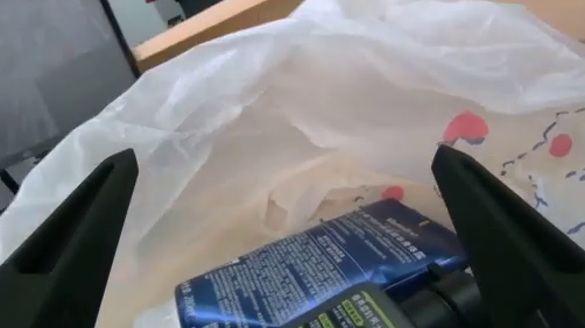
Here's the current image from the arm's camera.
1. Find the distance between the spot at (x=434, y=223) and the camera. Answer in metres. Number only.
0.260
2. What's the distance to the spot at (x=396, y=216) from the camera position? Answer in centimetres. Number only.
27.2
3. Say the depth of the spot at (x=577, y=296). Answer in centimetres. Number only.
7.2
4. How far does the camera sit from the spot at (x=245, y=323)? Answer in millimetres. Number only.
191
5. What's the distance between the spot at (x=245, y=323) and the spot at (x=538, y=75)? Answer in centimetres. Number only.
19.0
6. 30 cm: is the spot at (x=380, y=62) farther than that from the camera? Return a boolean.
false
